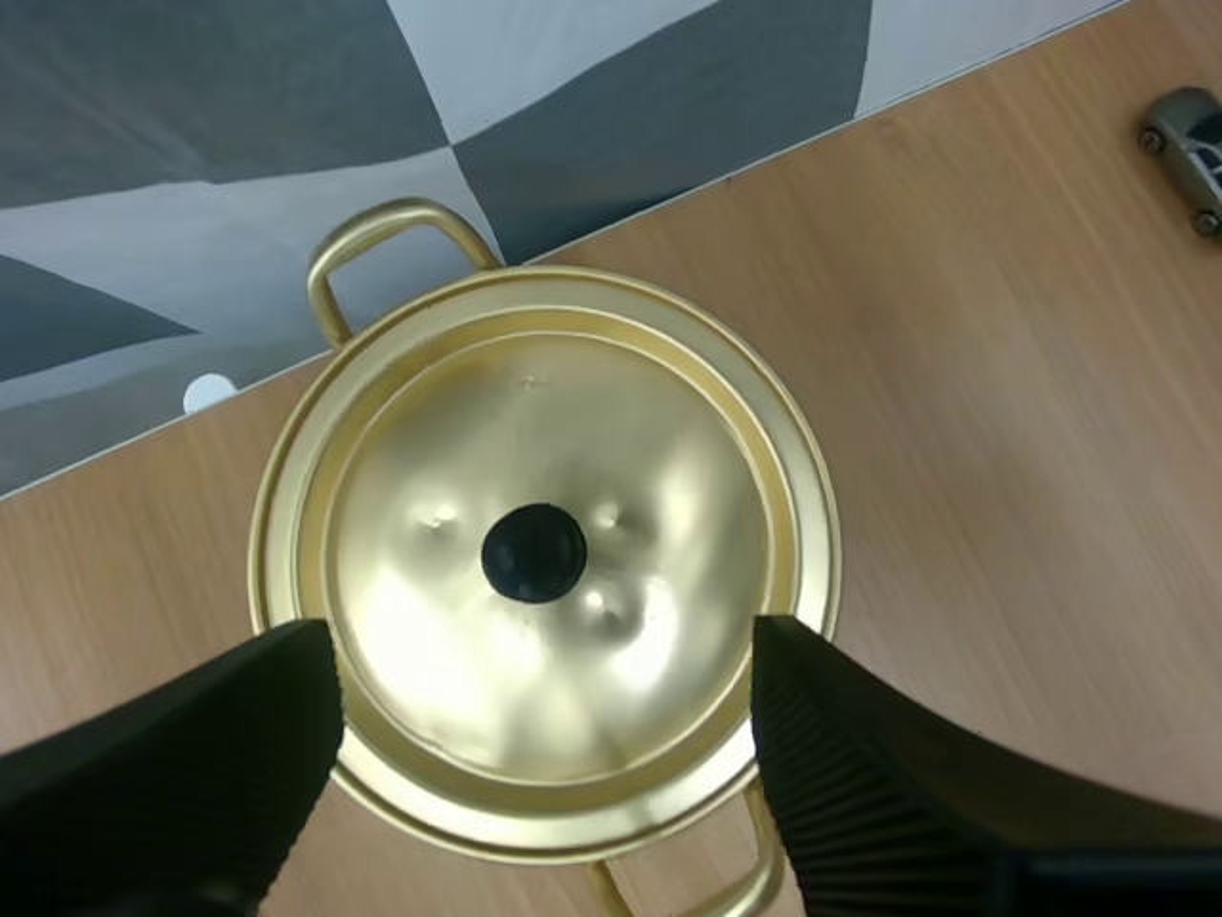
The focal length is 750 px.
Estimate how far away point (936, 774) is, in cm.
6.7
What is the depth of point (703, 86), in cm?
25.8
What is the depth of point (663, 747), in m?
0.214
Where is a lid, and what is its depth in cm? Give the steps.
Position in the image: (632, 478)
Edges: (422, 837), (636, 281)
Span in pixels = √((636 − 422)² + (837 − 281)²) = 596 px
Real span ≈ 17.2 cm
Depth = focal length × real span ÷ span in pixels = 750 × 17.2 ÷ 596 = 21.6 cm
